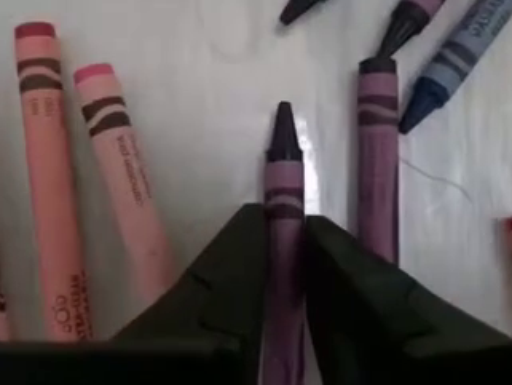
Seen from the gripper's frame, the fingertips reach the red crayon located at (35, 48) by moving 52 mm left, 37 mm up and 14 mm forward.
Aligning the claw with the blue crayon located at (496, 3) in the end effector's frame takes 52 mm right and 44 mm up.
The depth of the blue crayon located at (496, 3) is 123 mm.
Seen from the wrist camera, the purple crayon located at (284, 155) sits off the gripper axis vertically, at 14 mm up.
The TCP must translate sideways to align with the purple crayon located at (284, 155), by 1 mm right.
